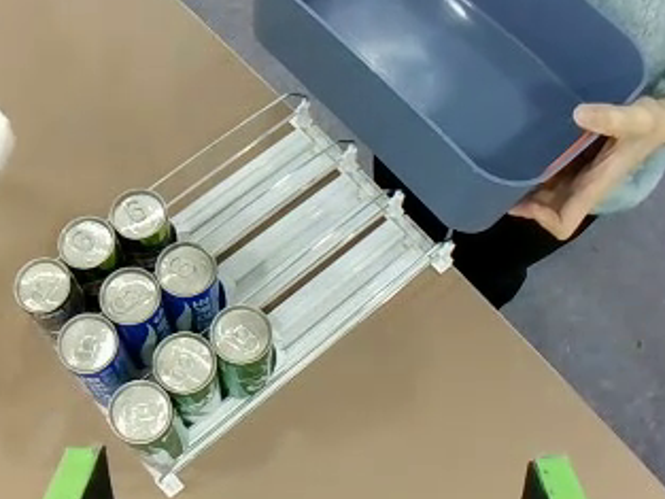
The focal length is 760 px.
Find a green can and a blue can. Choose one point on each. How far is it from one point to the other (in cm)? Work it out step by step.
Green can: at (243, 332), depth ≈ 62.1 cm
Blue can: at (185, 270), depth ≈ 63.9 cm
Offset across the image ≈ 7.1 cm
Depth offset = 63.9 - 62.1 = 1.8 cm
Distance = √(offset across the image² + depth offset²) = √(7.1² + 1.8²) = 7.3 cm
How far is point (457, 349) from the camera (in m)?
0.769
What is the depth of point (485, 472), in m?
0.719
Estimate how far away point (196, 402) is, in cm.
62.8
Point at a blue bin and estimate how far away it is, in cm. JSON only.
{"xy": [417, 20], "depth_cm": 67.3}
